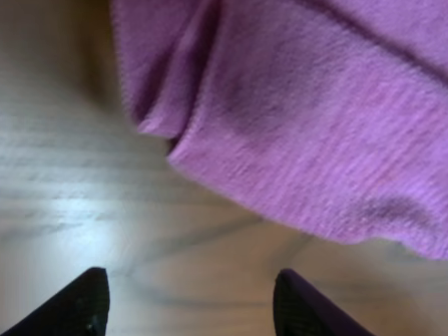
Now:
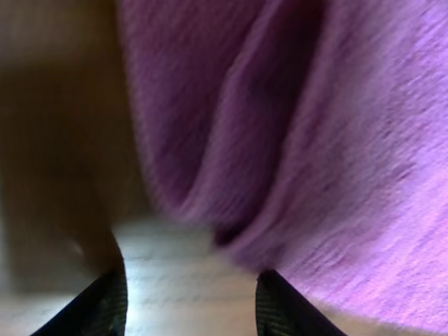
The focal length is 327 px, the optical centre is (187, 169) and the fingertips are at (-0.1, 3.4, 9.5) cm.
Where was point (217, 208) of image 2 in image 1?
[166, 122]
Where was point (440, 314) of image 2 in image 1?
[330, 224]
